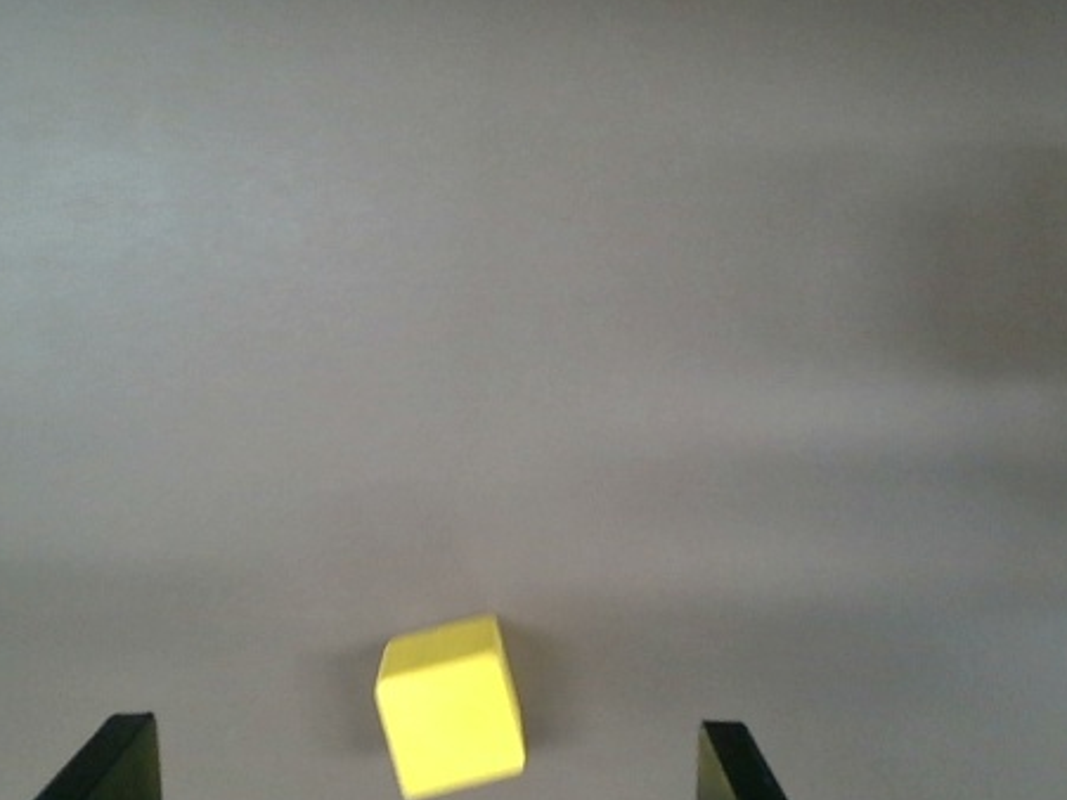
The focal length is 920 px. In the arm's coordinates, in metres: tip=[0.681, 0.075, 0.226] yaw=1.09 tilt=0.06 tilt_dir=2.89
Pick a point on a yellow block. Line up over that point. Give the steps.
Yellow block: pixel (448, 701)
Spot straight below the gripper: (475, 517)
Gap right in the picture ≈ -0.011 m
Gap up in the picture ≈ -0.064 m
Picture right, in the arm's axes = (cos(yaw), sin(yaw)) = (cos(1.09), sin(1.09)) = (0.462, 0.887)
Picture up, in the arm's axes = (-sin(yaw), cos(yaw)) = (-0.887, 0.462)
Move = gap right × picture right + gap up × picture up = -0.011 × (0.462, 0.887) + (-0.064) × (-0.887, 0.462) = (0.052, -0.039) m
Target = tip + move = (0.681, 0.075) + (0.052, -0.039) = (0.733, 0.036) m
Distance to move = √(0.052² + (-0.039)²) = 0.065 m
Lined up to begin with (within 0.02 m)? 0.065 ≥ 0.02, so no
